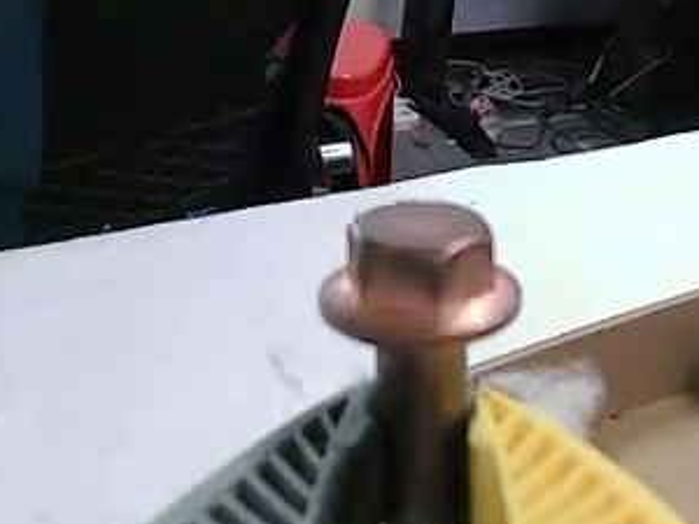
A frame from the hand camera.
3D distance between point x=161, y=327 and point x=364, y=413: 42.0 cm.
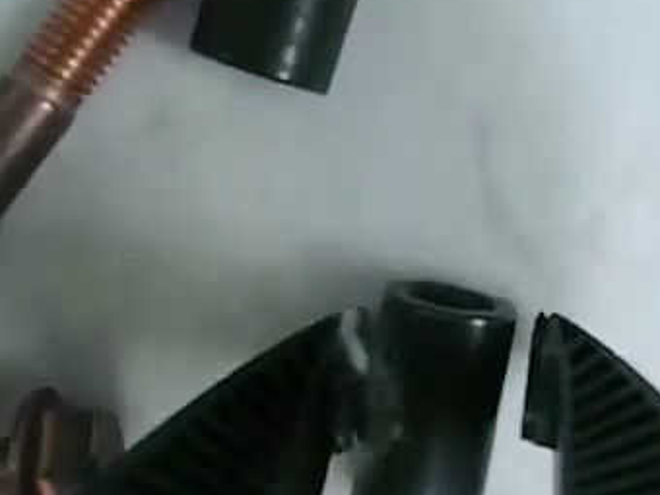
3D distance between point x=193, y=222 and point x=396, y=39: 3.9 cm.
